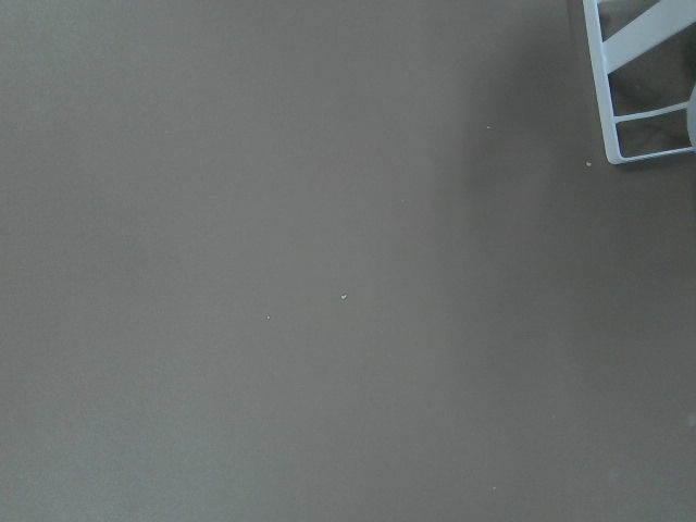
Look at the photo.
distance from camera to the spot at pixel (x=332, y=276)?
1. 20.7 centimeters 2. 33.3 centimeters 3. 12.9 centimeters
2
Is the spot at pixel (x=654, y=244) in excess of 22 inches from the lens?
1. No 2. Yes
1
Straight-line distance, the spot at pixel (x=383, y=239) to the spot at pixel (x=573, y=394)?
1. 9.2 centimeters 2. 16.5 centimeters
2
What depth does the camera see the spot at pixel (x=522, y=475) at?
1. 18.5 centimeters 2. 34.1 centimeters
2
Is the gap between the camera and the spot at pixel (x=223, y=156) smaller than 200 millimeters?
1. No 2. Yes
1
